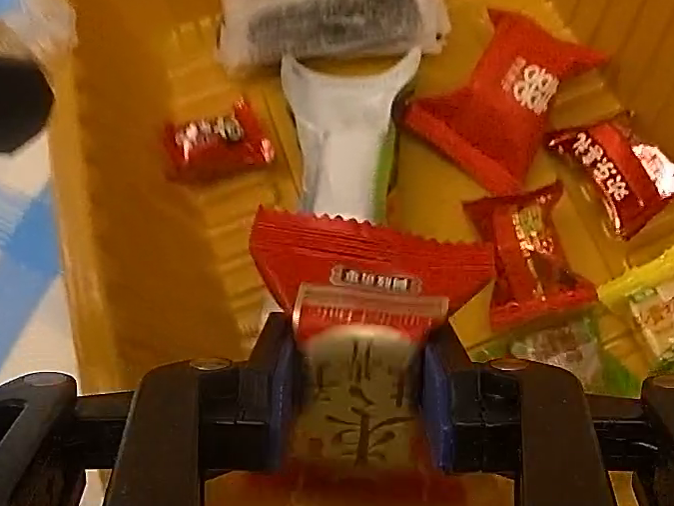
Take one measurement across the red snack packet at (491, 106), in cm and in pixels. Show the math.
Real span ≈ 5.6 cm
Opposite edges: (455, 162), (542, 29)
Apparent span = sqrt((542 - 455)^2 + (162 - 29)^2) = 159 px
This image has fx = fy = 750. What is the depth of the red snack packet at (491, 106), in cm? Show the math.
Depth = focal length * real span / apparent span = 750 * 5.6 / 159 = 26.4 cm
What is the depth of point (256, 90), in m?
0.289
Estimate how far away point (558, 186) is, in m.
0.232
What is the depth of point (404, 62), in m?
0.261
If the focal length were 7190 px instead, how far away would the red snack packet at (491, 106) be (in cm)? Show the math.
Depth = focal length * real span / apparent span = 7190 * 5.6 / 159 = 253.2 cm
